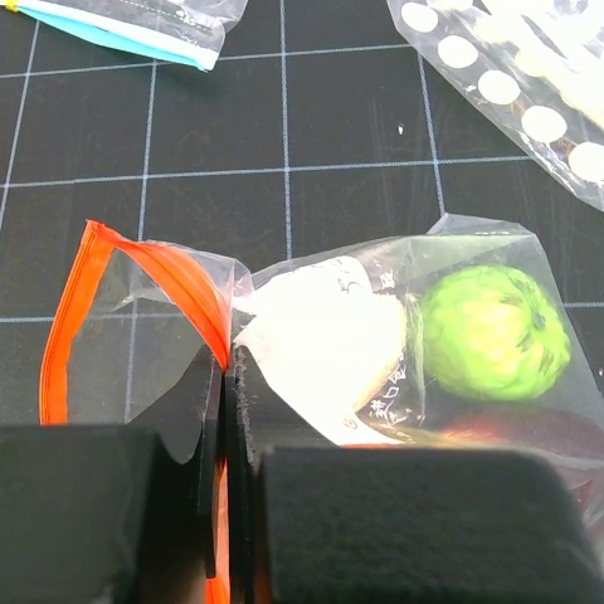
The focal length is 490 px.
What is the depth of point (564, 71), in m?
0.344
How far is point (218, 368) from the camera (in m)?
0.122
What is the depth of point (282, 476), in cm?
3.3
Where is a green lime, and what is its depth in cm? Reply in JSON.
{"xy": [488, 335], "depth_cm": 26.7}
